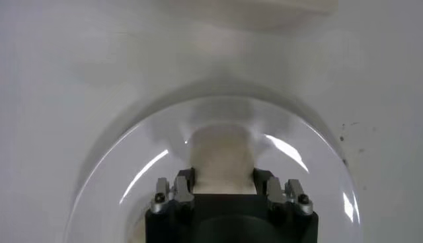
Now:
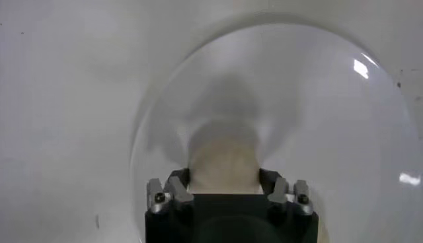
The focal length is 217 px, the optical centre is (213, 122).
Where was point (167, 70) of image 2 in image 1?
[104, 141]
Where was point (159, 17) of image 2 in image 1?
[94, 89]
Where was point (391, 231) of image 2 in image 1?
out of view
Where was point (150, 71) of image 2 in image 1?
[87, 143]
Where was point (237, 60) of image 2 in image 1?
[173, 129]
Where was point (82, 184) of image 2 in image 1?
out of view
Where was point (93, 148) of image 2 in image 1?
[29, 224]
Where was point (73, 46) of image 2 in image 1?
[4, 123]
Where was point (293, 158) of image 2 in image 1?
hidden
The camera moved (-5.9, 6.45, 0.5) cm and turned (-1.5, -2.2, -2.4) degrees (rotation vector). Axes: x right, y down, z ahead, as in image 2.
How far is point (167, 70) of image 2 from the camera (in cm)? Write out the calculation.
Same point in image 1: (104, 141)
Lens distortion: small
With the camera's turn undone = (104, 141) rotated by (1.5, 2.2, 2.4) degrees = (114, 131)
Shift in y = 131 - 70 = 61 px
Pixels from centre = 131 - 122 = 9 px
Depth = (focal length * move down - pixels from centre * move ahead) / shift = (217 * 6.45 - 9 * 0.5) / 61 = (1399.65 - 4.5) / 61 = 1395.15 / 61 = 22.9 cm
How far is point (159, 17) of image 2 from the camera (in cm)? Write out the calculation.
Same point in image 1: (94, 89)
Lens distortion: small
With the camera's turn undone = (94, 89) rotated by (1.5, 2.2, 2.4) degrees = (106, 79)
Shift in y = 79 - 17 = 62 px
Pixels from centre = 79 - 122 = -43 px
Depth = (focal length * move down - pixels from centre * move ahead) / shift = (217 * 6.45 - (-43) * 0.5) / 62 = (1399.65 - (-21.5)) / 62 = 1421.15 / 62 = 22.9 cm
